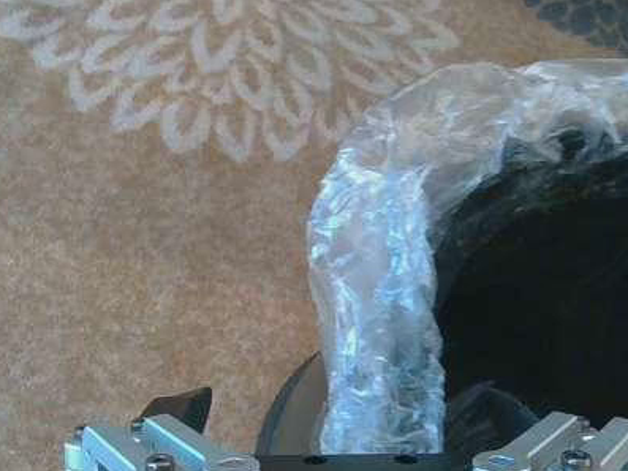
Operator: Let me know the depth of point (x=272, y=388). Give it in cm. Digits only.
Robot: 43.6
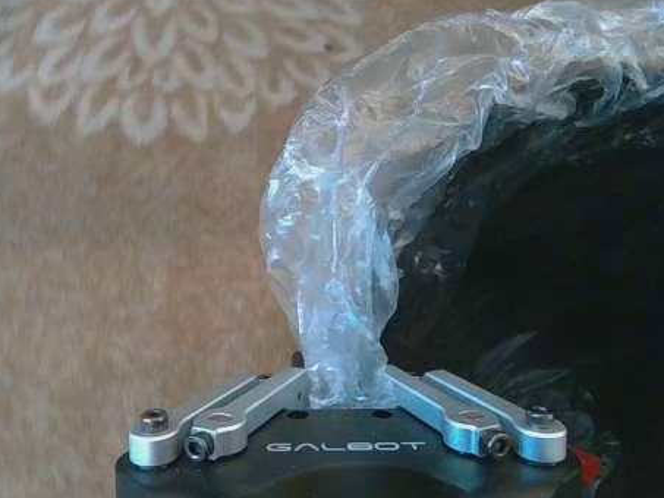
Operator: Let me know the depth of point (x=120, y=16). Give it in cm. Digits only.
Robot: 55.6
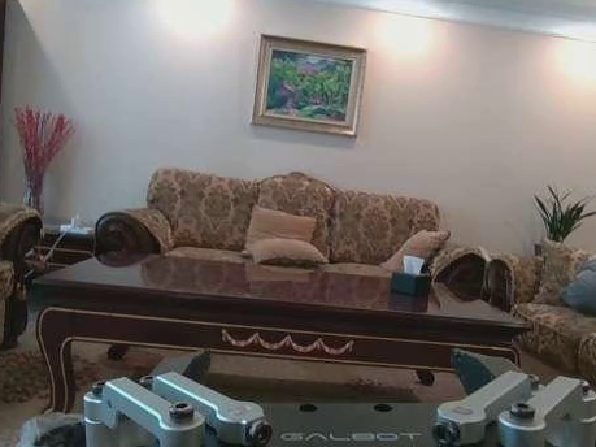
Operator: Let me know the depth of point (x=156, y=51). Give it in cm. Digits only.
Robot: 377.2
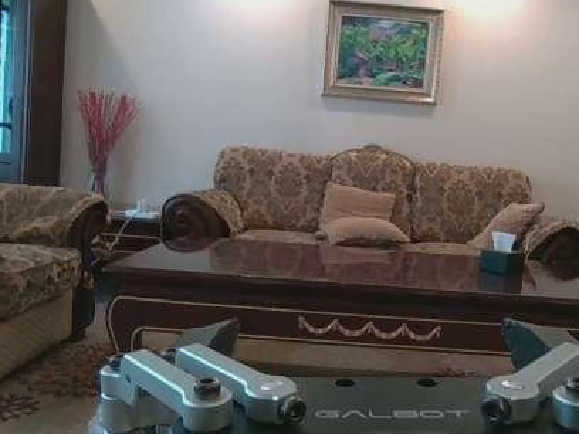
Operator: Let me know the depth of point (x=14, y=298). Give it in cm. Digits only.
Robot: 199.7
